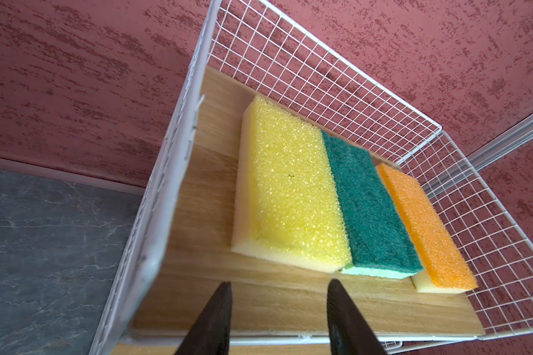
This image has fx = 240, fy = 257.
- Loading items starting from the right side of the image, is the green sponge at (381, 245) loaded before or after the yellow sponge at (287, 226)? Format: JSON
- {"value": "before"}
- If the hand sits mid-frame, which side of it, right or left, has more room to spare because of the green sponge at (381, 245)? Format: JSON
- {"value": "left"}
